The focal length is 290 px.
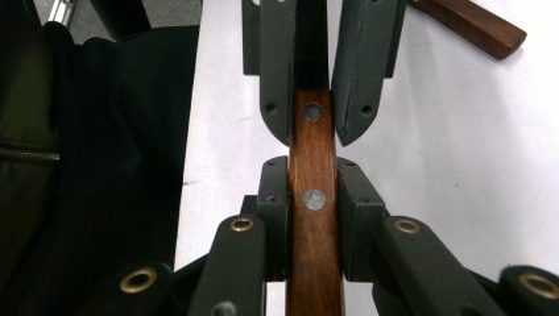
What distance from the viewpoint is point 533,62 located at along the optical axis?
0.15 metres

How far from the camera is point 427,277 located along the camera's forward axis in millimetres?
46

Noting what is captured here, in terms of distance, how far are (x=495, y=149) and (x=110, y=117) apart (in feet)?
0.82

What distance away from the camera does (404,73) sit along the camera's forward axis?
15.3 centimetres

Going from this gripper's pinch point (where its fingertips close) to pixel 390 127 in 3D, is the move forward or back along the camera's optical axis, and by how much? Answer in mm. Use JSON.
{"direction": "forward", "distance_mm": 31}

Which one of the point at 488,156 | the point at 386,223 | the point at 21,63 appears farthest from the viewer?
the point at 21,63

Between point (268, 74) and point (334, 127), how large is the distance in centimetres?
2.4

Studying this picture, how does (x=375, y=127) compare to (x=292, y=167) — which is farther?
(x=375, y=127)

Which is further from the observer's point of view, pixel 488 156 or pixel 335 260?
pixel 488 156

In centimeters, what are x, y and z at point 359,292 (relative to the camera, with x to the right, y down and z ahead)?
(3.4, 5.6, 11.9)

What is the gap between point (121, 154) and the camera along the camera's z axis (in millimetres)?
217

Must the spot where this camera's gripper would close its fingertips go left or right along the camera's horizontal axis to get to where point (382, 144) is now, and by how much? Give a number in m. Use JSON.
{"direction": "right", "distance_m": 0.042}

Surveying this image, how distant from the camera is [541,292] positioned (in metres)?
0.04

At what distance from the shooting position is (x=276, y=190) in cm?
7.1

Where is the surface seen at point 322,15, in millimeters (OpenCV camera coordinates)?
(14, -47, 93)

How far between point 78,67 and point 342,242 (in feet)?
0.85

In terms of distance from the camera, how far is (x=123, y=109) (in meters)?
0.23

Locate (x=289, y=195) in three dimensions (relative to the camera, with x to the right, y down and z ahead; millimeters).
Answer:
(3, 9, 73)

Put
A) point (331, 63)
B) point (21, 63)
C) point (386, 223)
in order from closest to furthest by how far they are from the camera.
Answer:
point (386, 223) < point (331, 63) < point (21, 63)

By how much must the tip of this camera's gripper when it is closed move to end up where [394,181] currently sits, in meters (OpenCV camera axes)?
(0.045, 0.002, 0.022)

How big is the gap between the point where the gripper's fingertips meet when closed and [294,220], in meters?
0.04

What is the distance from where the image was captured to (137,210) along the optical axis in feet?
0.70

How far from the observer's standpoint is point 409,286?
4.8 cm

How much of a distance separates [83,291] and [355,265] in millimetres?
205

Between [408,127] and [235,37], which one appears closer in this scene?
[408,127]

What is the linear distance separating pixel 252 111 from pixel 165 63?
5.14 inches

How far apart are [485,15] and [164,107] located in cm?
21.8
